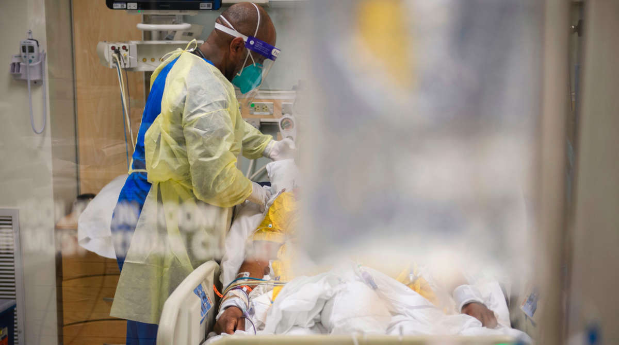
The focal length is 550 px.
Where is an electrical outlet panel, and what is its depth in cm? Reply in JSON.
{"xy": [137, 53], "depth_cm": 202.1}
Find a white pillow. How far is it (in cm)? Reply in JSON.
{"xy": [100, 219], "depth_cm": 220.7}
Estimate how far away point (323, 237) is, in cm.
109.5
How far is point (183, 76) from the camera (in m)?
1.770
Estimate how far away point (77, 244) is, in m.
2.303
